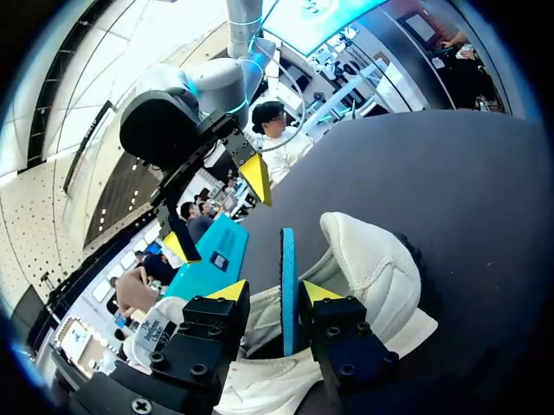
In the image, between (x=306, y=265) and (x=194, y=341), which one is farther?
(x=306, y=265)

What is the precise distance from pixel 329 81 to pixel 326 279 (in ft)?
10.543

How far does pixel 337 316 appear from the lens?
6.7cm

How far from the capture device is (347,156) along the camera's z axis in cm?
45.9

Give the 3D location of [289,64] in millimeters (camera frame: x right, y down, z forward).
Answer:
(403, -4151, 3900)

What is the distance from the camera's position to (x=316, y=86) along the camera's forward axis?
13.080ft

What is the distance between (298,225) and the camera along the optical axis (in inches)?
16.90

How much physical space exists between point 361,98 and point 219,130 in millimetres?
3369

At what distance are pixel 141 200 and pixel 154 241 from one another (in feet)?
6.033

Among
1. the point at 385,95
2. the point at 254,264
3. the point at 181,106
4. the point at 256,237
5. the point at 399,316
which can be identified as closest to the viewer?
the point at 399,316

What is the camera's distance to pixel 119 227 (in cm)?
526.1

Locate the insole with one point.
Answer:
(287, 286)

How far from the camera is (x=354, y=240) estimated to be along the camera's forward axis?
0.282ft

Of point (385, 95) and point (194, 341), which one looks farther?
point (385, 95)

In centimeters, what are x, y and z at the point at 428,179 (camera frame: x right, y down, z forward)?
(20.7, -4.4, 18.1)

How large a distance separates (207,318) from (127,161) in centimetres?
684.1

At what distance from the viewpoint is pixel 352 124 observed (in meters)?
0.616

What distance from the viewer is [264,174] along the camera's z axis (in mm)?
143
